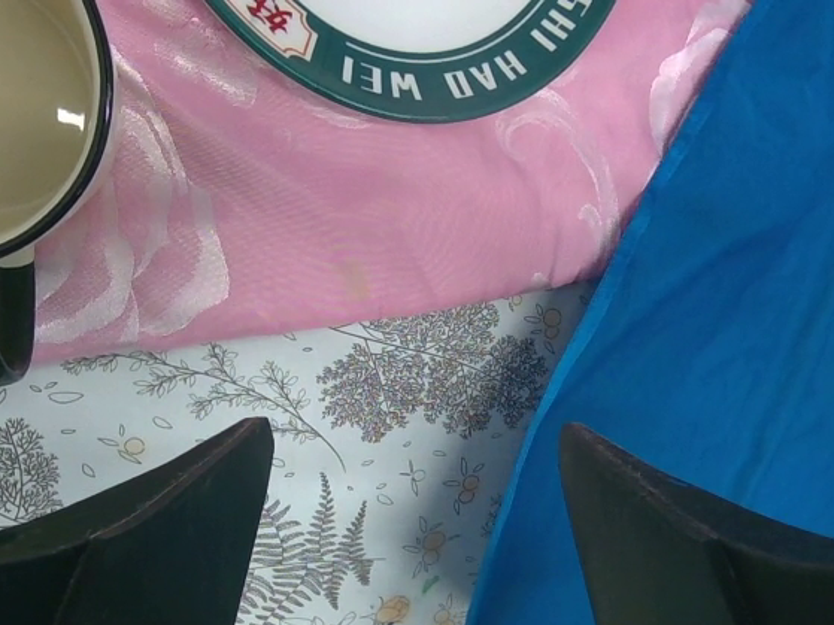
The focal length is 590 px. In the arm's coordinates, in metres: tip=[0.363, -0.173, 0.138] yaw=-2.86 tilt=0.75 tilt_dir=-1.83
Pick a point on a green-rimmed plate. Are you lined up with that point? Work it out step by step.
Green-rimmed plate: at (411, 60)
Where the gripper would land, going straight down: (298, 343)
Error right in the image ≈ 0.044 m
Error up in the image ≈ 0.112 m
Image right, in the arm's axes = (cos(yaw), sin(yaw)) = (cos(-2.86), sin(-2.86)) = (-0.961, -0.278)
Image up, in the arm's axes = (-sin(yaw), cos(yaw)) = (0.278, -0.961)
Move = error right * image right + error up * image up = 0.044 * (-0.961, -0.278) + 0.112 * (0.278, -0.961) = (-0.011, -0.120) m
Target = tip + move = (0.363, -0.173) + (-0.011, -0.120) = (0.352, -0.293) m
Length of the move = sqrt((-0.011)^2 + (-0.120)^2) = 0.121 m
Lined up (within 0.02 m)? 0.121 >= 0.02, so no
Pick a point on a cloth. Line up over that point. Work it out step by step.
Cloth: at (258, 208)
Where the gripper would land, going straight down: (298, 343)
Error right in the image ≈ -0.017 m
Error up in the image ≈ 0.057 m
Image right, in the arm's axes = (cos(yaw), sin(yaw)) = (cos(-2.86), sin(-2.86)) = (-0.961, -0.278)
Image up, in the arm's axes = (-sin(yaw), cos(yaw)) = (0.278, -0.961)
Move = error right * image right + error up * image up = -0.017 * (-0.961, -0.278) + 0.057 * (0.278, -0.961) = (0.032, -0.050) m
Target = tip + move = (0.363, -0.173) + (0.032, -0.050) = (0.395, -0.223) m
Length of the move = sqrt(0.032^2 + (-0.050)^2) = 0.059 m
Already lined up (within 0.02 m)? 0.059 >= 0.02, so no
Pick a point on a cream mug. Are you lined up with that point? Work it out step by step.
Cream mug: at (33, 70)
Where the gripper would land, going straight down: (298, 343)
Error right in the image ≈ -0.084 m
Error up in the image ≈ 0.098 m
Image right, in the arm's axes = (cos(yaw), sin(yaw)) = (cos(-2.86), sin(-2.86)) = (-0.961, -0.278)
Image up, in the arm's axes = (-sin(yaw), cos(yaw)) = (0.278, -0.961)
Move = error right * image right + error up * image up = -0.084 * (-0.961, -0.278) + 0.098 * (0.278, -0.961) = (0.108, -0.071) m
Target = tip + move = (0.363, -0.173) + (0.108, -0.071) = (0.471, -0.244) m
Length of the move = sqrt(0.108^2 + (-0.071)^2) = 0.129 m
Lined up (within 0.02 m)? 0.129 >= 0.02, so no
